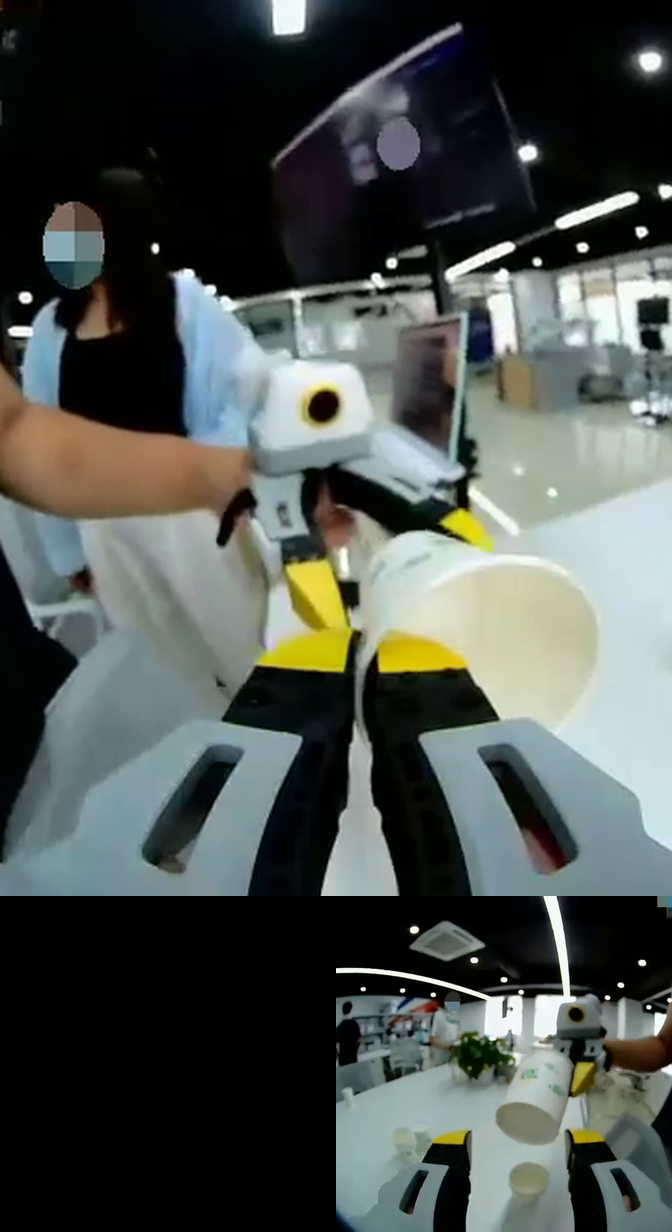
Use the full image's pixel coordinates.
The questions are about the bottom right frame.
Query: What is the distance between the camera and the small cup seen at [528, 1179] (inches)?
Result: 7.7
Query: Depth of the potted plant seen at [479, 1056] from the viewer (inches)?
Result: 29.7
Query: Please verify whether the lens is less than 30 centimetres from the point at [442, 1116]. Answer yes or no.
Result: no
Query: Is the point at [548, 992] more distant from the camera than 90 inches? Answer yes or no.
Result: yes
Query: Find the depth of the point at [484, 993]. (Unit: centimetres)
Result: 559.0
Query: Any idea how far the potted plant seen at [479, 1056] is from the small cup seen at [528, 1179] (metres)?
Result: 0.629
